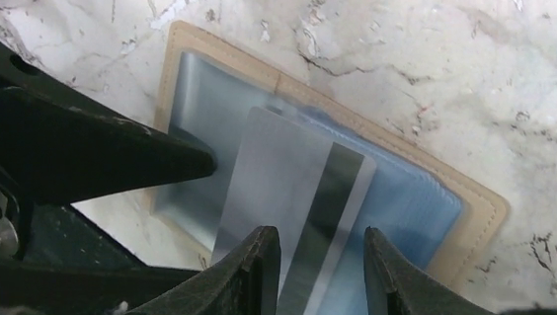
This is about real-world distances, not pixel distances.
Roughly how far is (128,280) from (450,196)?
11.0 centimetres

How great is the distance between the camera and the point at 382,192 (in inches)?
6.24

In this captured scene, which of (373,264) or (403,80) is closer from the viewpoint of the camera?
(373,264)

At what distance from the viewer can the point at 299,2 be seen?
17.1 centimetres

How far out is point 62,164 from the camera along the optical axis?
0.587ft

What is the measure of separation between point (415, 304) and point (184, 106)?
166 millimetres

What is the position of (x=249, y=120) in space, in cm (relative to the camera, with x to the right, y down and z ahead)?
(-1.2, -1.5, 18.7)

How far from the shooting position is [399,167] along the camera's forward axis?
6.08 inches

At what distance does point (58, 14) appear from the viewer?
0.260 meters

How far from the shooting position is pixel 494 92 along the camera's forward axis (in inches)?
5.30

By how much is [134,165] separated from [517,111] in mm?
149

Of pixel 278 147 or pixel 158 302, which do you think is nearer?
pixel 158 302

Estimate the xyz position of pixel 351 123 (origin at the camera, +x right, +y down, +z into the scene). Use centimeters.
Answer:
(2.9, -1.3, 16.6)

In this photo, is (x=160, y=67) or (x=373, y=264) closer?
(x=373, y=264)

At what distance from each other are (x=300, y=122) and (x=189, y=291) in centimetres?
9.9

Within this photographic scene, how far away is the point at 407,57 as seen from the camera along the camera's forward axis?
15.0cm

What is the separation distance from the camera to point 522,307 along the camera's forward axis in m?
0.139

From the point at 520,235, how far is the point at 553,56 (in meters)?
0.059

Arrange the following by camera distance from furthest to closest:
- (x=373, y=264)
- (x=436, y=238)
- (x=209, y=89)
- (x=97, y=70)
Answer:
1. (x=97, y=70)
2. (x=209, y=89)
3. (x=436, y=238)
4. (x=373, y=264)

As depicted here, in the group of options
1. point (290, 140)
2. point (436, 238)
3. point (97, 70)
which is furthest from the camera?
point (97, 70)

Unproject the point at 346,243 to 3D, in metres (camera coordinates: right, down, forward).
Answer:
(0.027, 0.035, 0.170)

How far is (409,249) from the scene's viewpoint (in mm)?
156

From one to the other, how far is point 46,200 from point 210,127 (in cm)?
7.5
